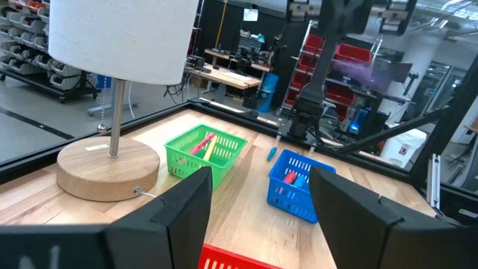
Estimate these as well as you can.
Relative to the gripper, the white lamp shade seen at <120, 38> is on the left.
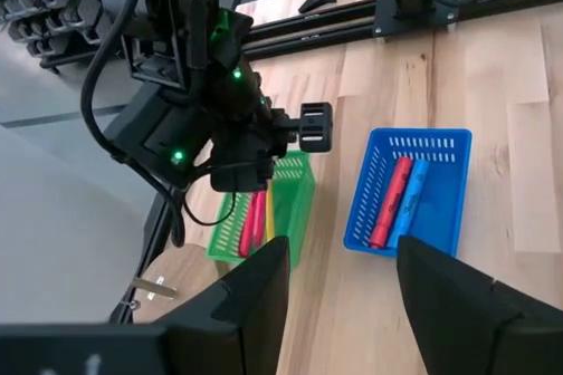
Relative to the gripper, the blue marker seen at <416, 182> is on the right.
